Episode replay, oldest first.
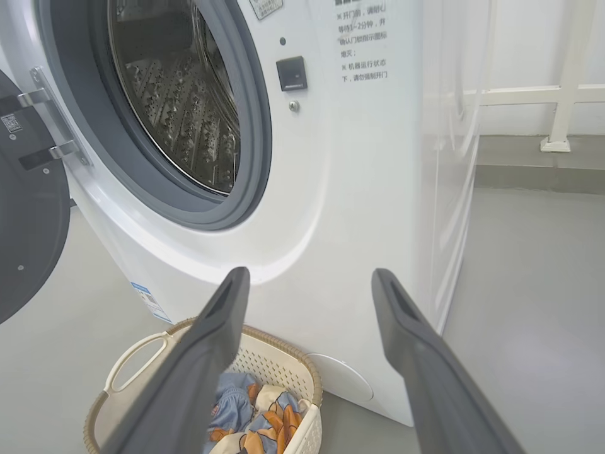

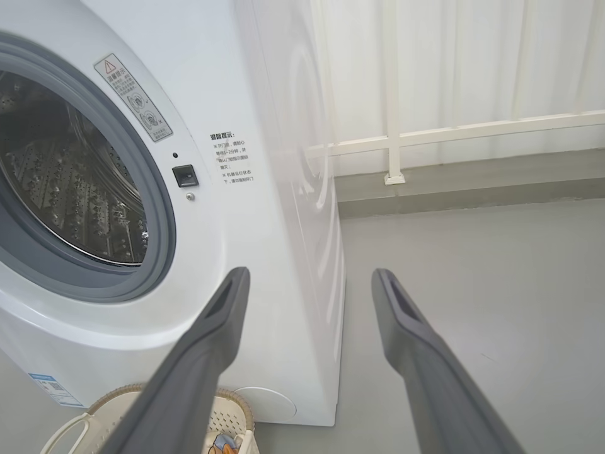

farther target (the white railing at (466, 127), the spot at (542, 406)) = white railing at (466, 127)
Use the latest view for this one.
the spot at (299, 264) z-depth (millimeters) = 343
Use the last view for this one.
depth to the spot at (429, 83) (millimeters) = 1108
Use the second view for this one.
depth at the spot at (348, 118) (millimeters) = 1211
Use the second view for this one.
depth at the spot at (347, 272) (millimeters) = 894
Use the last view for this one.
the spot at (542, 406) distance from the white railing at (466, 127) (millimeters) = 925
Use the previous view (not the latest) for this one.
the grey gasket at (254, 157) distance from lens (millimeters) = 299
